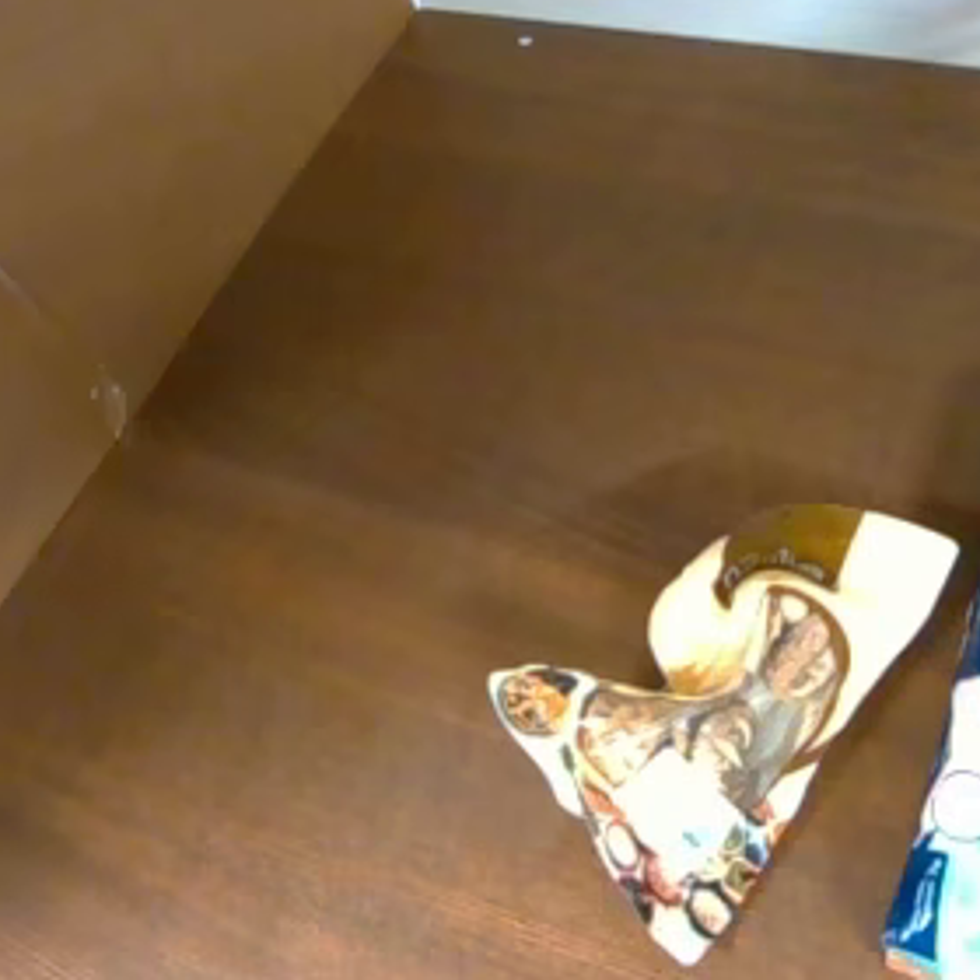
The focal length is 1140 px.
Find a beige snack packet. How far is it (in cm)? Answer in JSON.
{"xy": [789, 614], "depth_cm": 52.1}
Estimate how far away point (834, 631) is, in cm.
52.1
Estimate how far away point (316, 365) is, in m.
0.720
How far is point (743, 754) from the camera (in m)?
0.499
